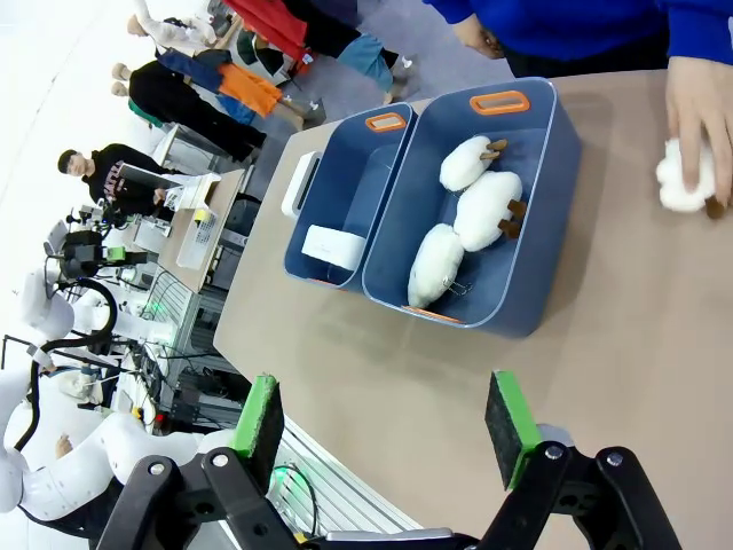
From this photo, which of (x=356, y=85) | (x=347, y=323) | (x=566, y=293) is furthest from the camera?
(x=356, y=85)

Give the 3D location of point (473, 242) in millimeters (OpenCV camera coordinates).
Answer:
(118, -45, 451)

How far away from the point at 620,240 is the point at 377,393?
36.1 cm

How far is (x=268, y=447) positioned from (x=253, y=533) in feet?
0.150

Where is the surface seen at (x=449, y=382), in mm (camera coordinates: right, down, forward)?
(96, 116, 474)

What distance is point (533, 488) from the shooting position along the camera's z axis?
82 mm

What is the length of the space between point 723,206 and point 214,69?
10.895ft

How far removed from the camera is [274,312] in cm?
83.2

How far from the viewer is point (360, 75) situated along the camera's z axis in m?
2.912

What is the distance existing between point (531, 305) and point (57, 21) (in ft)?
19.116

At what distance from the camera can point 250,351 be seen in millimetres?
862

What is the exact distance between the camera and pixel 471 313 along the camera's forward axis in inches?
18.96

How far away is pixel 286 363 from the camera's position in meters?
0.740

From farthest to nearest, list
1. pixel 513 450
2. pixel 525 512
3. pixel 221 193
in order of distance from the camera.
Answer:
1. pixel 221 193
2. pixel 513 450
3. pixel 525 512

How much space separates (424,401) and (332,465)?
0.394 meters

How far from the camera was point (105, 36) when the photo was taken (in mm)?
3714

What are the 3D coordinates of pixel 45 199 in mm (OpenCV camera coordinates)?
(-3715, -956, 3733)

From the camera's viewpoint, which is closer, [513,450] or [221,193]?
[513,450]

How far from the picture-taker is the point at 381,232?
19.72 inches

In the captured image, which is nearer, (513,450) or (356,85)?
(513,450)

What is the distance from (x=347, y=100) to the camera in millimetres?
2908

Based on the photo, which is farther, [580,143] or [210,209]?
[210,209]

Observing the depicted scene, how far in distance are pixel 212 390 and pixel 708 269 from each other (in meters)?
2.504
